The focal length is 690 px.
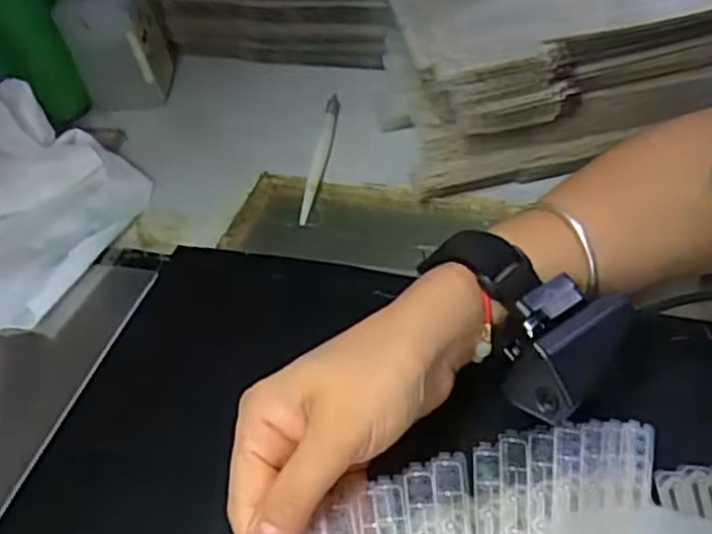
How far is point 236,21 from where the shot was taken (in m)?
0.573

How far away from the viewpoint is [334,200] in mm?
463

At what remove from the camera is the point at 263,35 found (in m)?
0.577

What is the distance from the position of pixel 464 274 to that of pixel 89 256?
0.841ft

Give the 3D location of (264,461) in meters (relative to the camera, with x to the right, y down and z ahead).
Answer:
(-0.035, 0.077, 0.273)

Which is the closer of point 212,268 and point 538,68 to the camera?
point 538,68

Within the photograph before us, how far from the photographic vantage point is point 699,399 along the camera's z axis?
32.3 cm

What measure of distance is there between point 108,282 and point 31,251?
61 millimetres

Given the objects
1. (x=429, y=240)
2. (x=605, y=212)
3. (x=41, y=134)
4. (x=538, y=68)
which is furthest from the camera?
(x=41, y=134)

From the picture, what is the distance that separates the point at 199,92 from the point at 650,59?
34.5cm

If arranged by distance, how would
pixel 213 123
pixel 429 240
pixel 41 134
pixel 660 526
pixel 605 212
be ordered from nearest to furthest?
pixel 660 526
pixel 605 212
pixel 429 240
pixel 41 134
pixel 213 123

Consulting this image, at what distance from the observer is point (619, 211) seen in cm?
32.4

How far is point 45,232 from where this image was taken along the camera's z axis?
467mm

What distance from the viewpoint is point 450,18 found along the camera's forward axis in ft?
1.360

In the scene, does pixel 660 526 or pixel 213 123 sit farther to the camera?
pixel 213 123

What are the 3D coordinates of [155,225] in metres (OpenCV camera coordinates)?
(-0.128, -0.026, 0.469)

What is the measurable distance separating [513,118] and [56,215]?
11.69 inches

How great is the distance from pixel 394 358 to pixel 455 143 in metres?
0.200

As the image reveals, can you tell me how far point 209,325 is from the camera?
0.435 m

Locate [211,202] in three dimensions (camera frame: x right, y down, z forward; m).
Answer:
(-0.095, -0.042, 0.486)

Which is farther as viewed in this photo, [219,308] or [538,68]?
[219,308]

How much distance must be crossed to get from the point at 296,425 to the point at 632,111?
0.297m

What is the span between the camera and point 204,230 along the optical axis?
46.5 cm
